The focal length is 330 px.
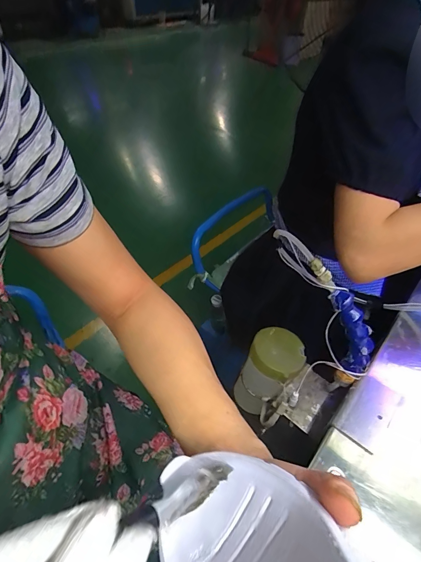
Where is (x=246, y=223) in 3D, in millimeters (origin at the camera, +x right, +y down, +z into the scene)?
(151, -242, 1389)

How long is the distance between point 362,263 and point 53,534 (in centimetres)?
38.2

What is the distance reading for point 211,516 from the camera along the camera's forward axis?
0.691 feet

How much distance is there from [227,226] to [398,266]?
3.560ft

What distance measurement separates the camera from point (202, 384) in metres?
0.293

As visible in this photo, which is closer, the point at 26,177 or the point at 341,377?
the point at 26,177

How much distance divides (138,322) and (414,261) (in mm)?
322

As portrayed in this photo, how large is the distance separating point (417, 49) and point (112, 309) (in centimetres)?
70.8

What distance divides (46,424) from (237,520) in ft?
0.753

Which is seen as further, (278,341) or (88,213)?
(278,341)

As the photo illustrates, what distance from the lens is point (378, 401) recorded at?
0.379 metres

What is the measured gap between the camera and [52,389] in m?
0.364

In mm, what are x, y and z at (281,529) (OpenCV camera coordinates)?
(37, 131, 175)

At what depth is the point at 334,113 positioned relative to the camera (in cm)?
44.4

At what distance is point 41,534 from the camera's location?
0.541 feet

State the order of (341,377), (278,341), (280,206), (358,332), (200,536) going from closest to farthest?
(200,536) < (358,332) < (341,377) < (278,341) < (280,206)

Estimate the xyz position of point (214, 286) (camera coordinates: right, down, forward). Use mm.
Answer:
(9, 14, 843)

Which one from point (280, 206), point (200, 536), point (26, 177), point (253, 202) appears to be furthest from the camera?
point (253, 202)

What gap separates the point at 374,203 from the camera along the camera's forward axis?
0.389 m

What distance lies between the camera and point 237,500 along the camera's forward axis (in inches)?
8.20

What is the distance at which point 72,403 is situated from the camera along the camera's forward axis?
0.377m

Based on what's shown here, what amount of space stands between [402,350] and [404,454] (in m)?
0.137

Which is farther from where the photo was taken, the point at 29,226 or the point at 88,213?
the point at 88,213
